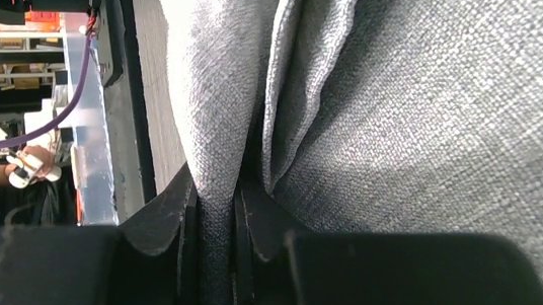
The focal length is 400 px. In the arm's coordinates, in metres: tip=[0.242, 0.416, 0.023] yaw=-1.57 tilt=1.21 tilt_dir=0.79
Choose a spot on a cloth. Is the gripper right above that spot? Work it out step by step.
Cloth: pixel (360, 39)
Spot straight below the gripper: (247, 166)
Offset right in the image ≈ 0.058 m
Offset up in the image ≈ 0.047 m
Image right, in the arm's axes = (cos(yaw), sin(yaw)) = (cos(-1.57), sin(-1.57)) = (0.001, -1.000)
Image up, in the arm's axes = (-sin(yaw), cos(yaw)) = (1.000, 0.001)
Move = offset right · image right + offset up · image up = 0.058 · (0.001, -1.000) + 0.047 · (1.000, 0.001) = (0.047, -0.058) m
New position = tip + move = (0.242, 0.416) + (0.047, -0.058) = (0.289, 0.358) m
Distance to move = √(0.047² + (-0.058)²) = 0.075 m
Lined up (within 0.02 m)? 0.075 ≥ 0.02, so no
